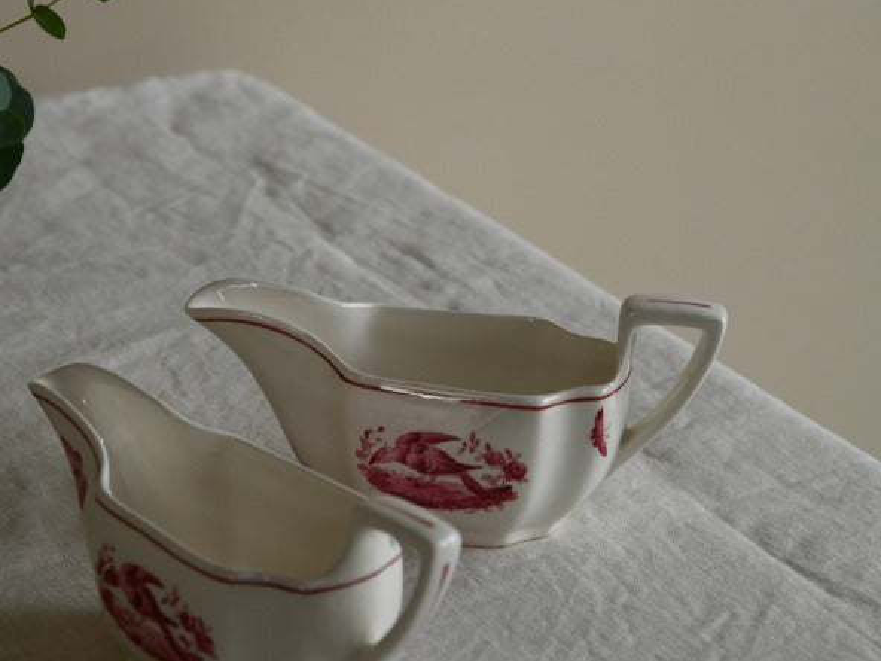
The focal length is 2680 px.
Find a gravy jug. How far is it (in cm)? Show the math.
Pixel: (451, 395)
Edge pixels: (186, 308), (662, 425)
Size in the image = sqrt((662 - 186)^2 + (425 - 308)^2) = 490 px
Real size ≈ 17.1 cm
Depth = focal length * real size / size in the image = 2680 * 17.1 / 490 = 93.5 cm
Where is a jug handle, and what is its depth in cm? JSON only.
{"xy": [429, 572], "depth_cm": 80.3}
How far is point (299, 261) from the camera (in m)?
1.170
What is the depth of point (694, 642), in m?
0.897
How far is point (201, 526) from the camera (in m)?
0.898
